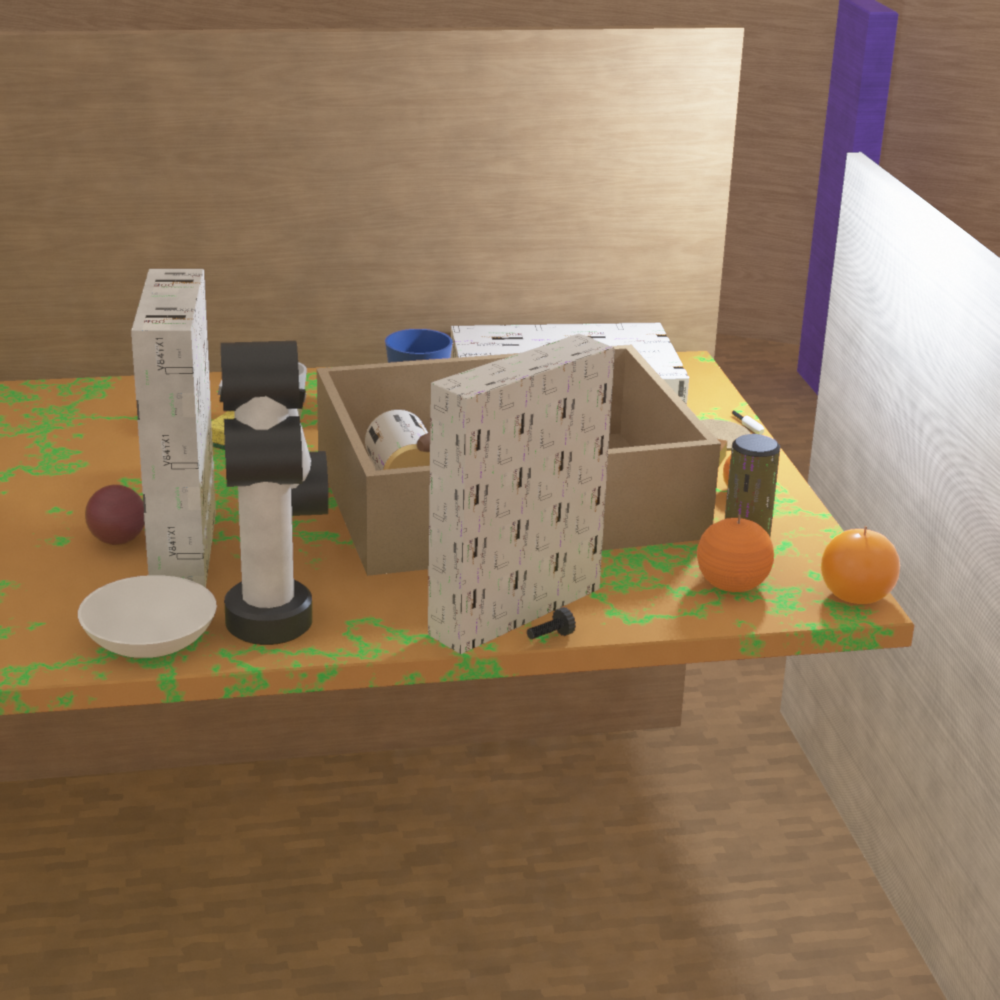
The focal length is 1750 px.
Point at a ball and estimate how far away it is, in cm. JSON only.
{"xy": [115, 514], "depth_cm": 190.6}
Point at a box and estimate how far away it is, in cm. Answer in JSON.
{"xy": [175, 423], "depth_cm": 177.1}
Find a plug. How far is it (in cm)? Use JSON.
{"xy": [749, 423], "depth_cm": 226.7}
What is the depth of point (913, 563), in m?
2.293
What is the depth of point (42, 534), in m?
1.963
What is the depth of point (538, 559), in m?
1.796
